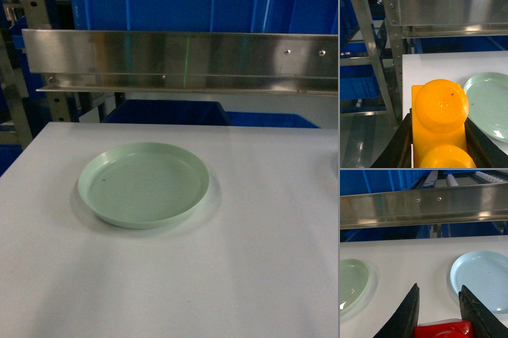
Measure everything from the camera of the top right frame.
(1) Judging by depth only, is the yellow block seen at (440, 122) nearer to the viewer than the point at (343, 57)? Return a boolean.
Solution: true
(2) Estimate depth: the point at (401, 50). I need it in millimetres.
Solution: The camera is 478 mm from the point at (401, 50).
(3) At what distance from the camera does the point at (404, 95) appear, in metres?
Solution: That's 0.336 m.
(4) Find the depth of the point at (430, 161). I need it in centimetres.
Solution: That's 6.4 cm.
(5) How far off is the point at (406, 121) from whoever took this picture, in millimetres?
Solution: It's about 82 mm away.
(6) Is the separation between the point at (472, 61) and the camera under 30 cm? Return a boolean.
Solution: false
